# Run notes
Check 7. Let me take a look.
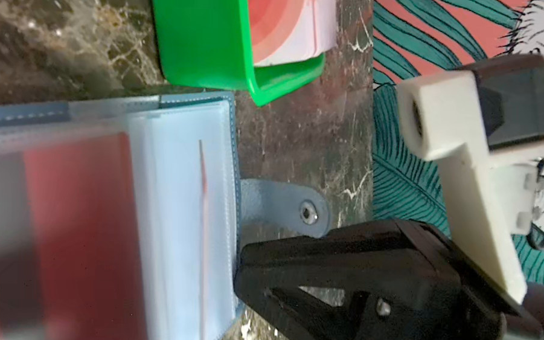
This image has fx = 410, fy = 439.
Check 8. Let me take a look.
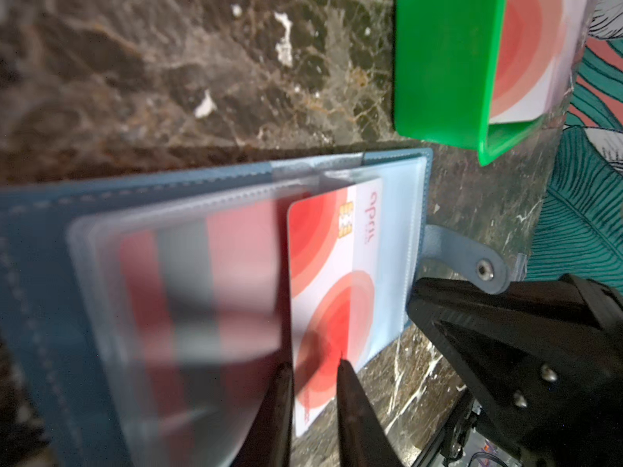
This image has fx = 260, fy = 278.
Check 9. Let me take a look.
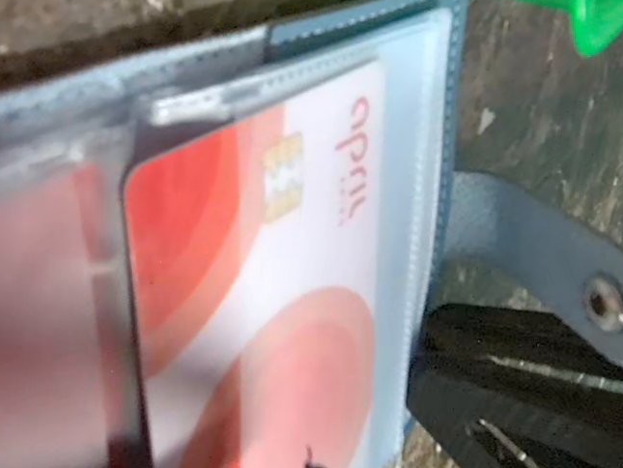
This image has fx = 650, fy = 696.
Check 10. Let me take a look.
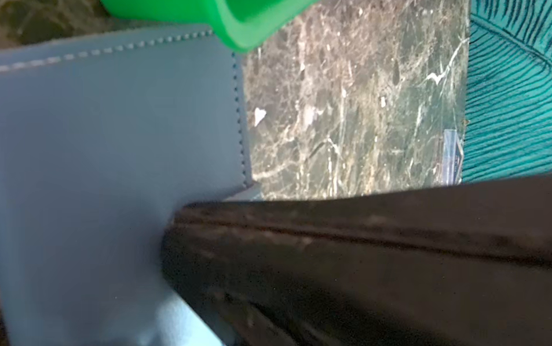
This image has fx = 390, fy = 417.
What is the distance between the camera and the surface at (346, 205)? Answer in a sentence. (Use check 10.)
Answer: I'd say 2.8 inches.
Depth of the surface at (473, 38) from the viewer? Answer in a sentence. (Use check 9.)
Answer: The depth is 5.9 inches.
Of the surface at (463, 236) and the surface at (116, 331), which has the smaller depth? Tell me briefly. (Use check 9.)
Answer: Going with the surface at (116, 331).
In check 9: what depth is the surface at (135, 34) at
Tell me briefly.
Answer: 3.1 inches from the camera.
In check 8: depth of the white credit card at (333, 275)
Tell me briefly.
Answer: Approximately 3.9 inches.
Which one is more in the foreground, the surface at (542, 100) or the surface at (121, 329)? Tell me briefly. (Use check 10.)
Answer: The surface at (121, 329).
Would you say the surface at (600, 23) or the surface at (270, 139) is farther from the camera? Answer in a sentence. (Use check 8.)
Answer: The surface at (600, 23) lies farther out.
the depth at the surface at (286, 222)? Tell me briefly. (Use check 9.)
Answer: 4.0 inches or so.
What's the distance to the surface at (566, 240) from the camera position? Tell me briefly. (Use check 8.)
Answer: About 20.2 inches.
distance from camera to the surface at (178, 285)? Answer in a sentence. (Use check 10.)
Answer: It's about 3.5 inches away.
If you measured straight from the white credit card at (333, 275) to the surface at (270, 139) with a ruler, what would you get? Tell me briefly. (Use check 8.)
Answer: Estimated: 2.0 inches.
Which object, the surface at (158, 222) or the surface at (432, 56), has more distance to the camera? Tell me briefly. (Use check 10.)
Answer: Farther: the surface at (432, 56)
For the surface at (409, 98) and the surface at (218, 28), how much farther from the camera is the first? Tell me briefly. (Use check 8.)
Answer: 1.7 inches behind.
